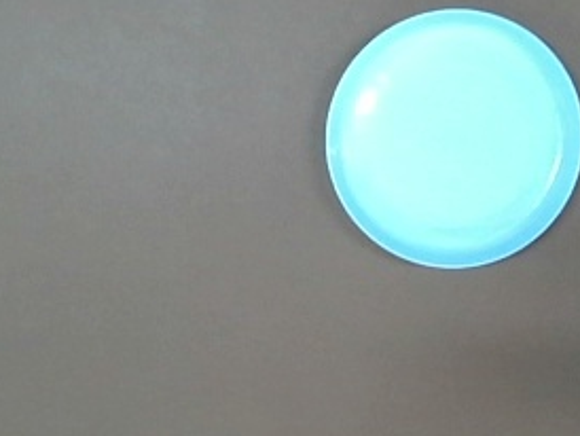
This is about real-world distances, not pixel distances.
direct distance the spot at pixel x=121, y=102–the spot at pixel x=310, y=117: 14.5 cm.
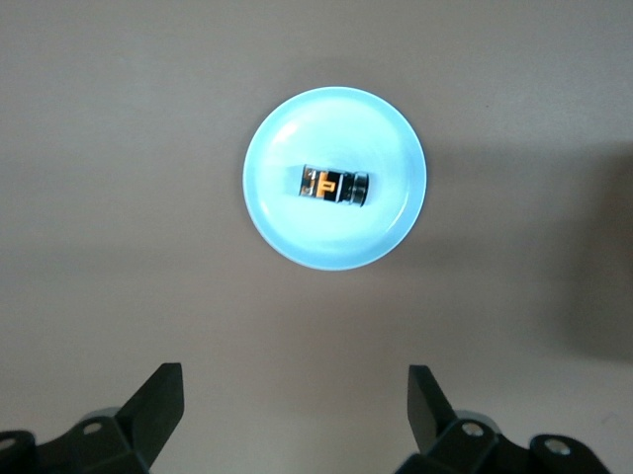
direct distance the spot at pixel x=195, y=60–the spot at pixel x=152, y=280: 24.4 cm.
